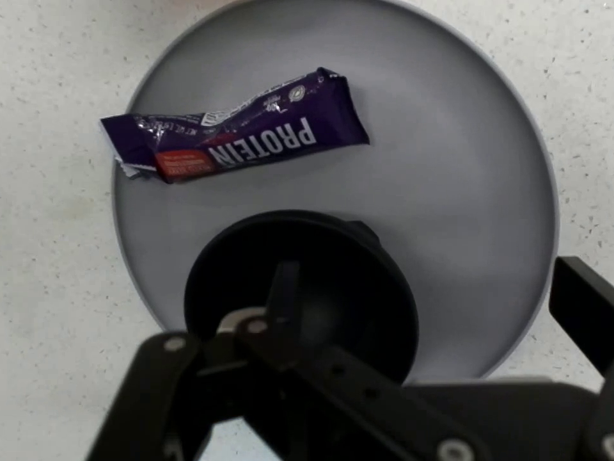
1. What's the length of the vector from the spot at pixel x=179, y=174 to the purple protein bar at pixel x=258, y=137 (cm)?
5.9 cm
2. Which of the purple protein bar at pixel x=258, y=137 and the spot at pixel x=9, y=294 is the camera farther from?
the spot at pixel x=9, y=294
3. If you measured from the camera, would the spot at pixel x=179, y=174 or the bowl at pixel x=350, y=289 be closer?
the bowl at pixel x=350, y=289
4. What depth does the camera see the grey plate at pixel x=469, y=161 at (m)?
0.250 m
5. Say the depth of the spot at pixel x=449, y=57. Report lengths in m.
0.232 m
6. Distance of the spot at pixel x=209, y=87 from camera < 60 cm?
yes
